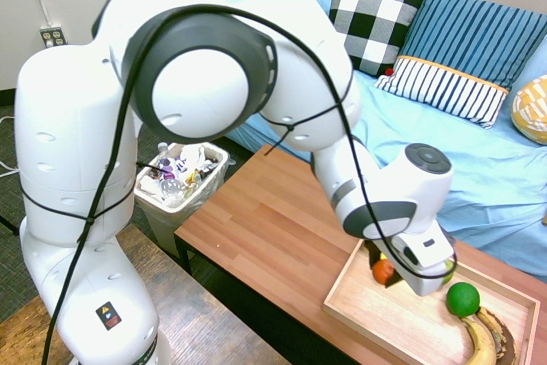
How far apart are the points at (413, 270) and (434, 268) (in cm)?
3.9
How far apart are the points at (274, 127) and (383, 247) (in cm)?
43.1
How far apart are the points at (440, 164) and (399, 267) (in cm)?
23.8
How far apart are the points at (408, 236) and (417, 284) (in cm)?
9.5
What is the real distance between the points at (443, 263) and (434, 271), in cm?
2.1
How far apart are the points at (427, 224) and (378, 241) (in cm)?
13.5
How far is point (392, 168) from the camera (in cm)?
58.0
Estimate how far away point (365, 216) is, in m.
0.572
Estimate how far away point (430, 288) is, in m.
0.671
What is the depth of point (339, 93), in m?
0.419
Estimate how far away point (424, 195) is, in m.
0.582
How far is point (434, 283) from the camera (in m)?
0.665
